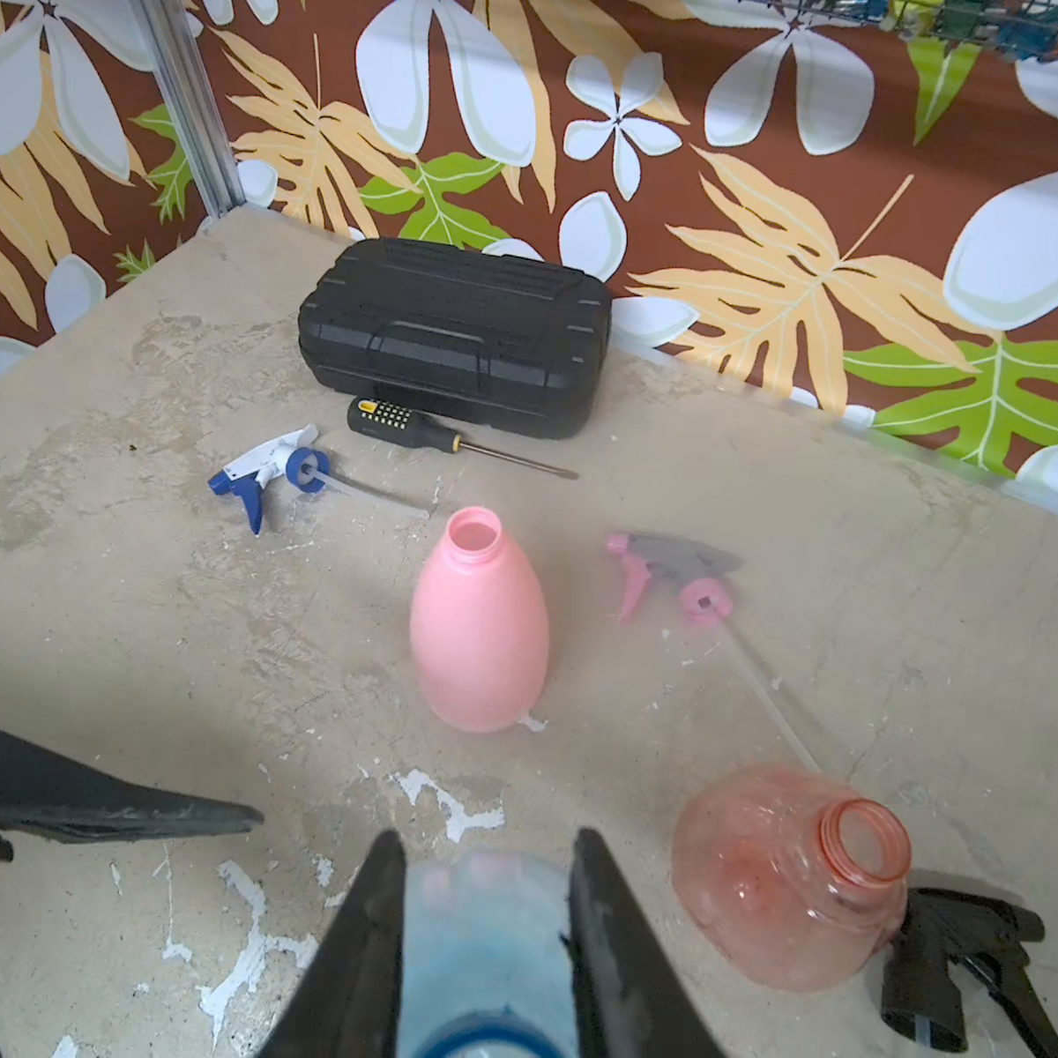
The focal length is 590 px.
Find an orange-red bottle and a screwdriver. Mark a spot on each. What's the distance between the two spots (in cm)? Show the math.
Orange-red bottle: at (788, 853), depth ≈ 23.2 cm
Screwdriver: at (383, 420), depth ≈ 47.4 cm
Difference across the image ≈ 28.1 cm
Depth difference = 47.4 - 23.2 = 24.2 cm
Straight-line distance = √(difference across the image² + depth difference²) = √(28.1² + 24.2²) = 37.1 cm
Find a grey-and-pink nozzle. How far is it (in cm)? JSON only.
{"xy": [676, 560], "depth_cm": 40.8}
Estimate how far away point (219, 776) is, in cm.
35.5
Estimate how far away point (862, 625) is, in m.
0.396
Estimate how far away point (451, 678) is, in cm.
31.3
